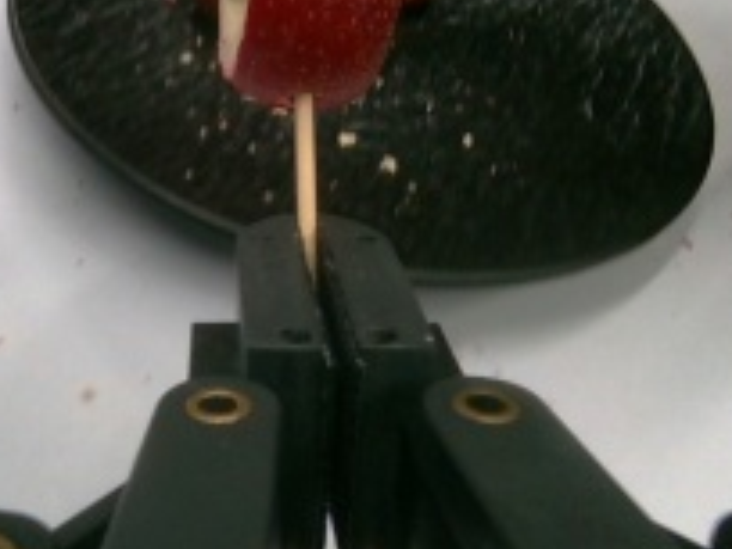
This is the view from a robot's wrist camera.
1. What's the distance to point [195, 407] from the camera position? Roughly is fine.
3 inches.
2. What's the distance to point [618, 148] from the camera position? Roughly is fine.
9 inches.
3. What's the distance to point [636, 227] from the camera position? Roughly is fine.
8 inches.
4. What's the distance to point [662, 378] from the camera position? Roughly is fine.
8 inches.
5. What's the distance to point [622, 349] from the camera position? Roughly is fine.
8 inches.
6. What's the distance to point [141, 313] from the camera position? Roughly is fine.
7 inches.
